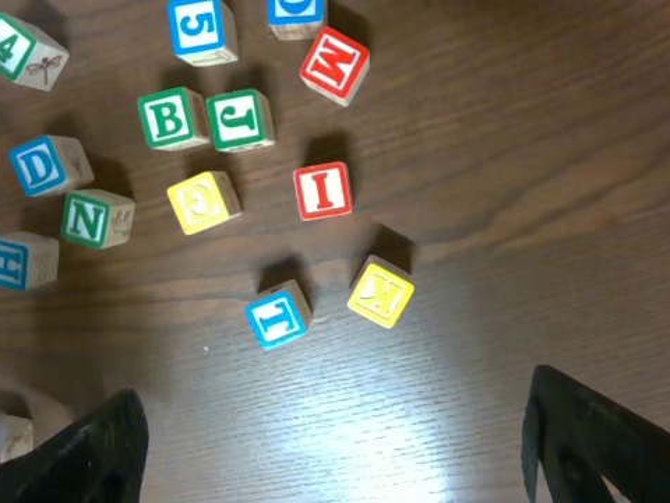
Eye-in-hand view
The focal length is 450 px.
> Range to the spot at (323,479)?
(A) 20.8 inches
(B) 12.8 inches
(B) 12.8 inches
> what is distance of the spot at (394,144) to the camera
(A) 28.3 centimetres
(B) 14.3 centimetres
(A) 28.3 centimetres
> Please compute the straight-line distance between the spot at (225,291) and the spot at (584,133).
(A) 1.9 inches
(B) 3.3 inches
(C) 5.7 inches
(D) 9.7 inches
(D) 9.7 inches
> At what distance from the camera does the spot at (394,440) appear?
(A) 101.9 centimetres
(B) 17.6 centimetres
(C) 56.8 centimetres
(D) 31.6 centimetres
(D) 31.6 centimetres
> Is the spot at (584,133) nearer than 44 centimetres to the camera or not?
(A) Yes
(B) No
(A) Yes
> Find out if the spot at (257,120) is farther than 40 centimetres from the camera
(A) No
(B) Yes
(A) No
